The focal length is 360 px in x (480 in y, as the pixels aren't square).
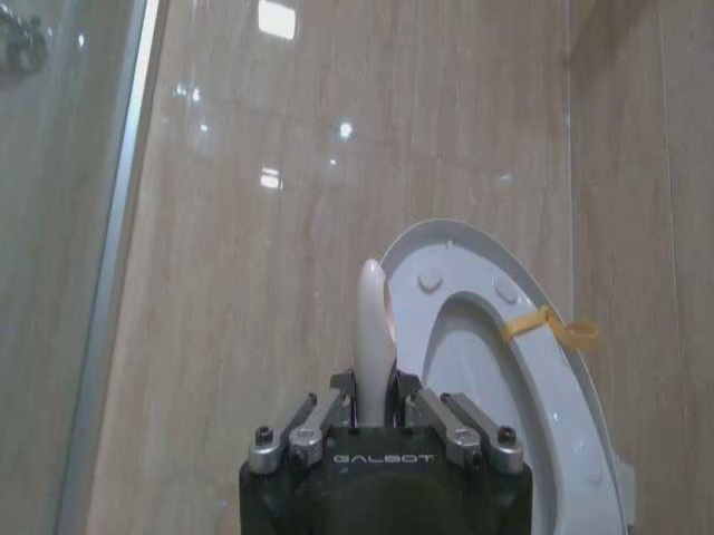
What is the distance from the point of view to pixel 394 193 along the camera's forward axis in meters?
0.866

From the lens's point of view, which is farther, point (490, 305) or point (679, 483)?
point (679, 483)

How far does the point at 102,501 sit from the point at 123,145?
0.466 meters

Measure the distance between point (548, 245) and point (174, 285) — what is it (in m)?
0.914

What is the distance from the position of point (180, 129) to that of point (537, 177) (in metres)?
0.906

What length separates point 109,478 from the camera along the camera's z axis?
0.595 m

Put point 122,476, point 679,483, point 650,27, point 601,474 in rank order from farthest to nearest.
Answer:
point 650,27 → point 679,483 → point 122,476 → point 601,474

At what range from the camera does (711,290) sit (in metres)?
0.680

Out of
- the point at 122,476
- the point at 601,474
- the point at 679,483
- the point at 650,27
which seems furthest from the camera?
the point at 650,27

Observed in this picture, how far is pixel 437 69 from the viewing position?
37.42 inches

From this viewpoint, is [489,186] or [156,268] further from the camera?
[489,186]

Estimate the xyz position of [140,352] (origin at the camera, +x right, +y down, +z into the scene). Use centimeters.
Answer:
(-38.7, 10.4, 64.2)

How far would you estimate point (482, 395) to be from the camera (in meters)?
0.557

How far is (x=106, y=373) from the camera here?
24.43 inches

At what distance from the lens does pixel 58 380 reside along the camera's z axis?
0.558 meters

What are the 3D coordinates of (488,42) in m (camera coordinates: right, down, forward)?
(0.370, -0.492, 1.013)

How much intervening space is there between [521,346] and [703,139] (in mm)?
563

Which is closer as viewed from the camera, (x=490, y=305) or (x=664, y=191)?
(x=490, y=305)

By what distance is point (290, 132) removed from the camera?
2.647 ft

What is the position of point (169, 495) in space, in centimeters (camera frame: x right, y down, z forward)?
(-32.3, 28.4, 61.8)

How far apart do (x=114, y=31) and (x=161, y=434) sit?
55.8 centimetres

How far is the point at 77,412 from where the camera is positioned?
1.945ft

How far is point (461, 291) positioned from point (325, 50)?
0.572 meters
